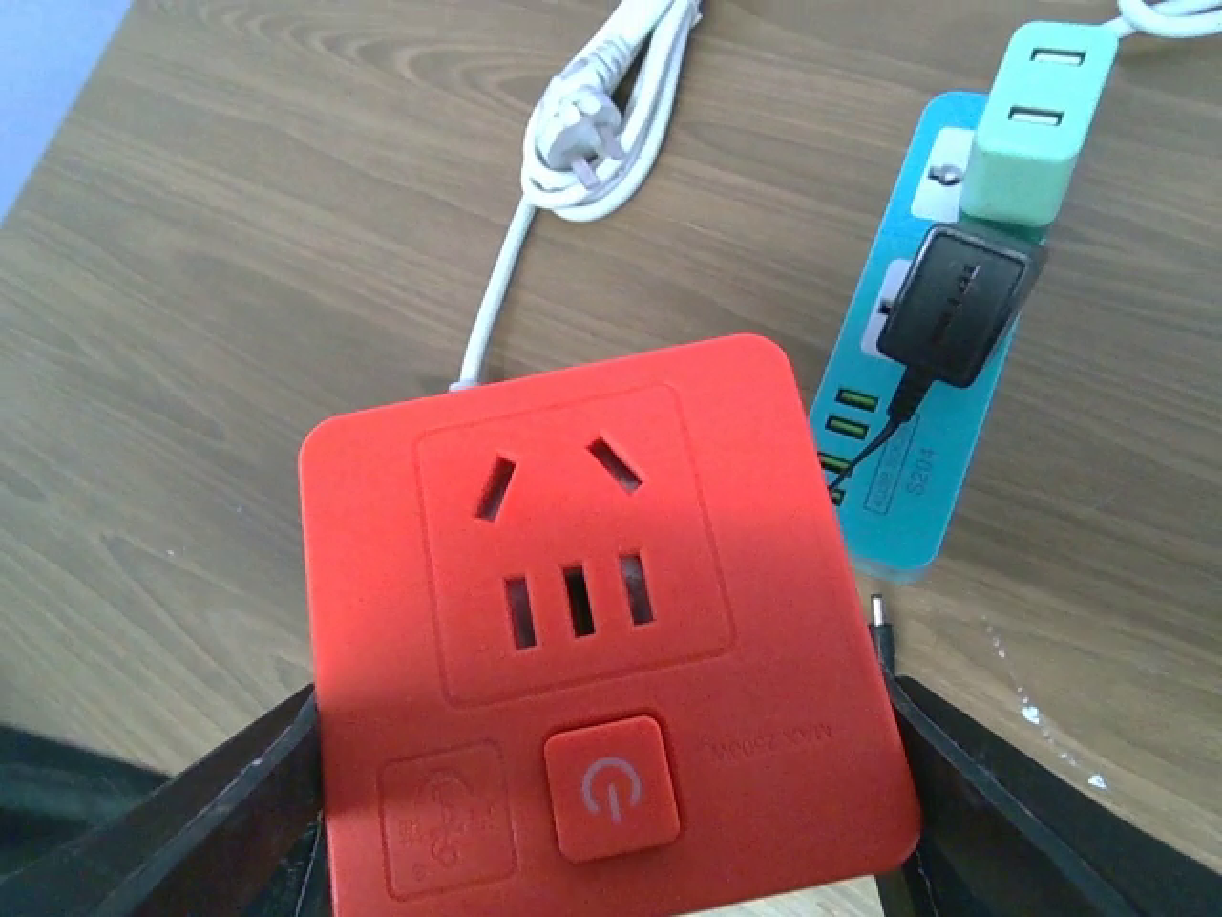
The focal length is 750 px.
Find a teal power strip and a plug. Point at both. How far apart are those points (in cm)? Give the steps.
Teal power strip: pixel (898, 501), depth ≈ 22.1 cm
Plug: pixel (1045, 94), depth ≈ 19.1 cm
Offset across the image ≈ 11.0 cm
Depth offset = 22.1 - 19.1 = 3.0 cm
Total distance = √(offset across the image² + depth offset²) = √(11.0² + 3.0²) = 11.4 cm
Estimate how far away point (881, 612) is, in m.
0.240
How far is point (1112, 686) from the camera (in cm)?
21.9
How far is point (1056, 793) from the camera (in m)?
0.062
